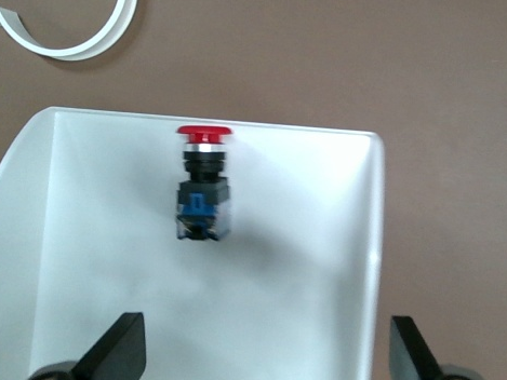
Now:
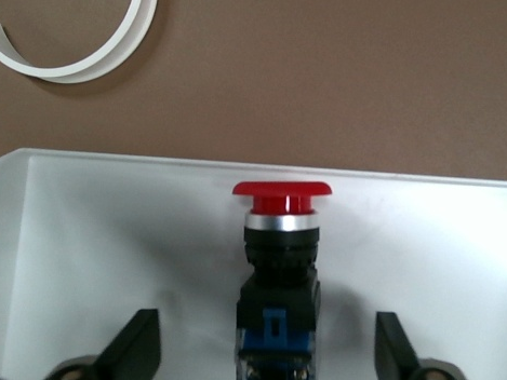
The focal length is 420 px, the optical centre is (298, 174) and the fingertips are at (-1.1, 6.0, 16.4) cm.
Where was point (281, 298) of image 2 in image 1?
[200, 188]
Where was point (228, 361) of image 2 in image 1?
[173, 222]
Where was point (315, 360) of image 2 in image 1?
[218, 221]
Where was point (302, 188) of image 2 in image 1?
[214, 129]
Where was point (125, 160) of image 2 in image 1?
[117, 115]
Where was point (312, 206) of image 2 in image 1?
[222, 140]
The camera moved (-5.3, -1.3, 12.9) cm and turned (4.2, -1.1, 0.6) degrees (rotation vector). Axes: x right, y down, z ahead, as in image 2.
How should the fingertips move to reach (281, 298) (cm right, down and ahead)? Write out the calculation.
In image 1: (200, 188)
Lens distortion: small
Without the rotation = (200, 188) rotated by (-4.2, 1.1, -0.6) degrees = (208, 220)
Disparity in y = 220 - 298 = -78 px
Pixels from centre = 220 - 174 = 46 px
Depth = (focal length * move down - pixels from centre * move ahead) / disparity = (420 * (-1.3) - 46 * 12.9) / (-78) = (-546 - 593.4) / (-78) = -1139.4 / (-78) = 14.6 cm
Right of the camera = (x - centre x) * depth / focal length = (281 - 298) * 14.6 / 420 = -0.6 cm
Down from the camera = (y - centre y) * depth / focal length = (298 - 174) * 14.6 / 420 = 4.3 cm
Offset = (right, down, depth) - fingertips = (-0.6, 4.3, 14.6) - (-1.1, 6.0, 16.4) = (0.5, -1.7, -1.8) cm
Is that point where the fingertips would close? no
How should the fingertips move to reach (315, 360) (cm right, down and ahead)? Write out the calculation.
In image 1: (218, 221)
Lens distortion: small
Without the rotation = (218, 221) rotated by (-4.2, 1.1, -0.6) degrees = (226, 253)
Disparity in y = 253 - 360 = -107 px
Pixels from centre = 253 - 174 = 79 px
Depth = (focal length * move down - pixels from centre * move ahead) / disparity = (420 * (-1.3) - 79 * 12.9) / (-107) = (-546 - 1019.1) / (-107) = -1565.1 / (-107) = 14.6 cm
Right of the camera = (x - centre x) * depth / focal length = (315 - 298) * 14.6 / 420 = 0.6 cm
Down from the camera = (y - centre y) * depth / focal length = (360 - 174) * 14.6 / 420 = 6.5 cm
Offset = (right, down, depth) - fingertips = (0.6, 6.5, 14.6) - (-1.1, 6.0, 16.4) = (1.7, 0.5, -1.8) cm
Is that point where the fingertips would close? yes
